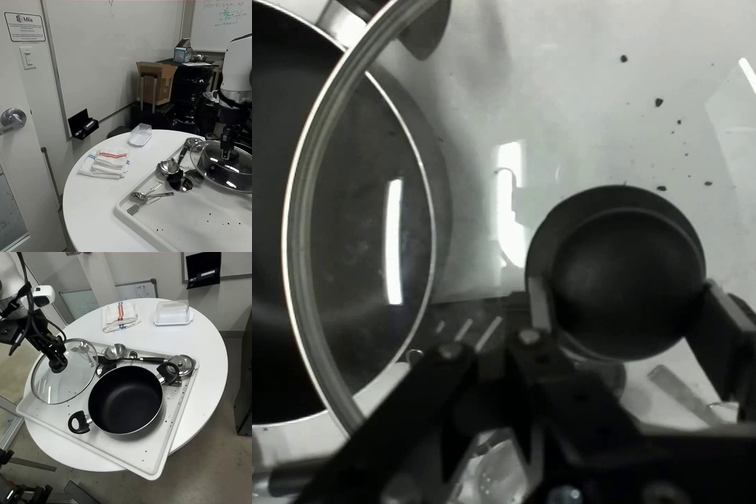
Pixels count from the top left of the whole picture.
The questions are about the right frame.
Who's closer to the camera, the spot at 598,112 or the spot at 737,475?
spot at 737,475
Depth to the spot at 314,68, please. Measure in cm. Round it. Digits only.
37
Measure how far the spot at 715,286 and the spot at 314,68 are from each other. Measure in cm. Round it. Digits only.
32
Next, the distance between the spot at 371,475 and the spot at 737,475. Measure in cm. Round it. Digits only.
6
